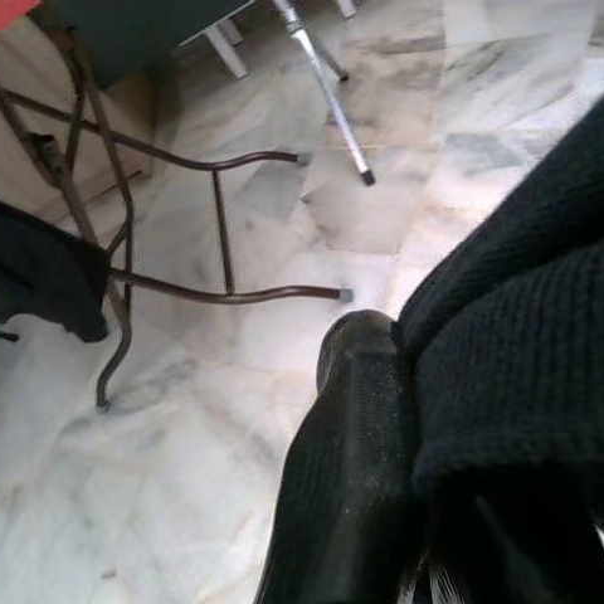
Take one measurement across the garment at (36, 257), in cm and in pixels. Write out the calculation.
True size ~ 9.9 cm
Edges: (11, 317), (50, 225)
Apparent size = sqrt((50 - 11)**2 + (317 - 225)**2) = 100 px
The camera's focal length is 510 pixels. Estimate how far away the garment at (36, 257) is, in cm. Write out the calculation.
Depth = focal length * true size / apparent size = 510 * 9.9 / 100 = 50.5 cm
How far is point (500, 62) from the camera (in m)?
1.10
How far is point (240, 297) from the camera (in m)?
0.91
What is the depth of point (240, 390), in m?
0.96
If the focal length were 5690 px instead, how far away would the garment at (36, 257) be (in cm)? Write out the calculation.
Depth = focal length * true size / apparent size = 5690 * 9.9 / 100 = 563.3 cm
